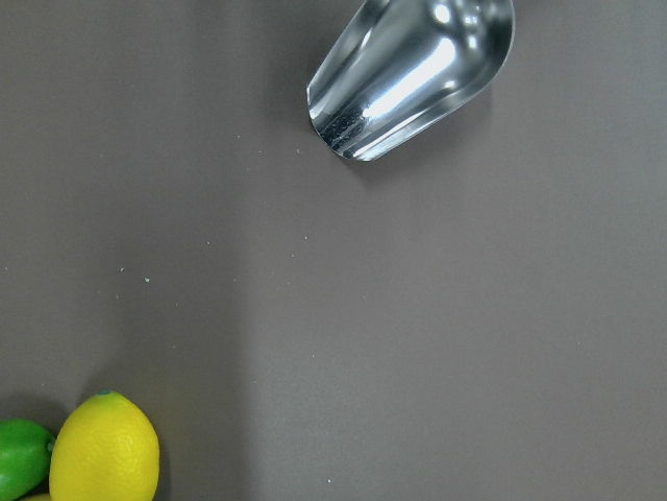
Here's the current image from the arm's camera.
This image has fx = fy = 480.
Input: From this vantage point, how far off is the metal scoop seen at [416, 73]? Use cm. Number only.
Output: 32.5
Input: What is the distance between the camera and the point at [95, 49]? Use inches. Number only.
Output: 13.5
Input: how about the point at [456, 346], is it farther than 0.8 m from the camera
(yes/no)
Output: no
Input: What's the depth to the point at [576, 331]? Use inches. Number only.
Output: 14.2
